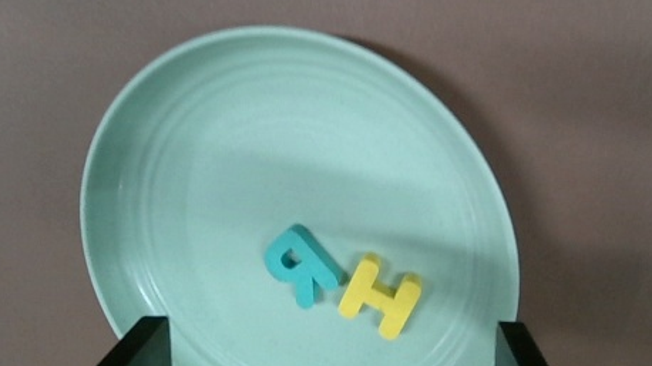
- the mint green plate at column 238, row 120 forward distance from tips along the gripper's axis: 3.6 inches
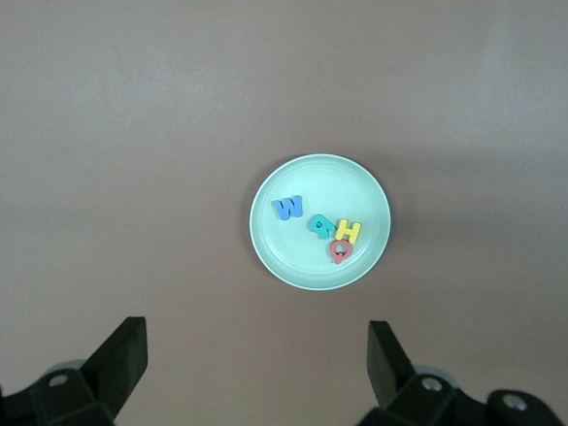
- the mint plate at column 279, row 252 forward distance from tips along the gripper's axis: 15.5 inches
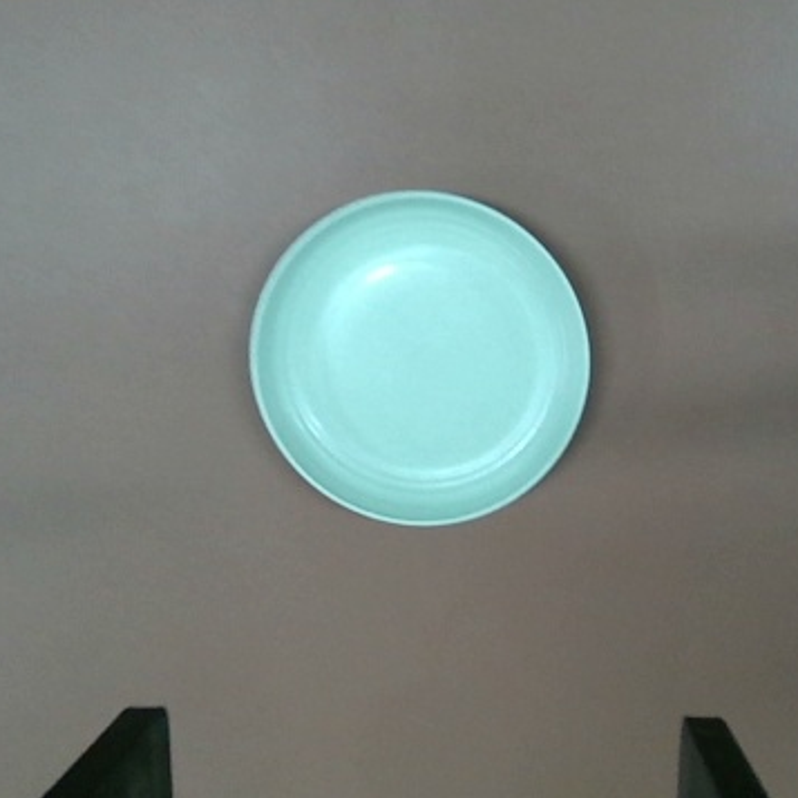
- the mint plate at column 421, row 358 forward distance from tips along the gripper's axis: 14.8 inches
